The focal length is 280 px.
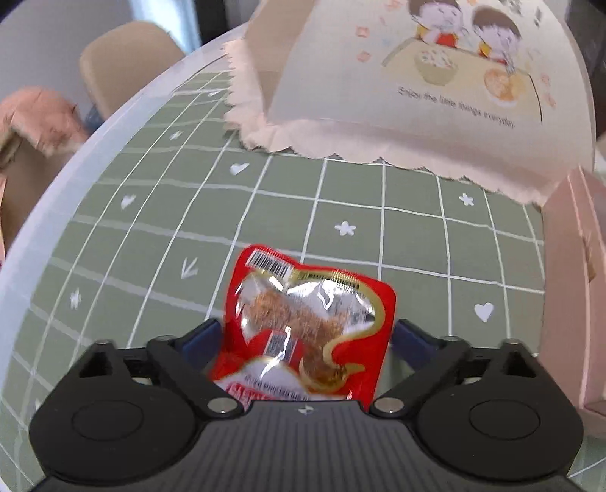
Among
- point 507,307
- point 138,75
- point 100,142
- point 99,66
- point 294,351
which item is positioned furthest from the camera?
point 138,75

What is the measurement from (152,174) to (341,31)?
0.218 m

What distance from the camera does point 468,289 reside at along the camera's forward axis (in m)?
0.162

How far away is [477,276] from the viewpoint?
167mm

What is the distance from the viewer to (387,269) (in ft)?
0.564

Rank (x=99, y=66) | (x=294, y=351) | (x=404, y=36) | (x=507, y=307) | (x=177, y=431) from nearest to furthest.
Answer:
1. (x=177, y=431)
2. (x=294, y=351)
3. (x=507, y=307)
4. (x=404, y=36)
5. (x=99, y=66)

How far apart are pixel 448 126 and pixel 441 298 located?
0.154m

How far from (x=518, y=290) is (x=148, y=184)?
31.4cm

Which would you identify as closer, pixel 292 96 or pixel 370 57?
pixel 370 57

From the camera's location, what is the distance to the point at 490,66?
6.77 inches

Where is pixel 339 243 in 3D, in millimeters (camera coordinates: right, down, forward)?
(22, -8, 184)

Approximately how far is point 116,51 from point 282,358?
92.6cm

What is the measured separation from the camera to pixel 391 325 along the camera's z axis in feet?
0.480

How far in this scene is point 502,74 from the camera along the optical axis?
0.171 metres

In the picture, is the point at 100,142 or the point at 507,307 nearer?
the point at 507,307

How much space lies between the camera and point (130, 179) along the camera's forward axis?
0.749ft

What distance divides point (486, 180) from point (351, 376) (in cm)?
20.8

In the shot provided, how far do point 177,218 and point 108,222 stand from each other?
7.3 centimetres

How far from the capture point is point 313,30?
0.644 feet

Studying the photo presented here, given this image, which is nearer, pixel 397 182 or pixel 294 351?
pixel 294 351

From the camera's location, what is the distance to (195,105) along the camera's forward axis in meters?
0.297

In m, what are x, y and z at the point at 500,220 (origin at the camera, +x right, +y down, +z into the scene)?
(0.160, -0.028, 0.192)

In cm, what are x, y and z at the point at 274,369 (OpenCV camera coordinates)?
(-1.5, 5.3, 12.3)
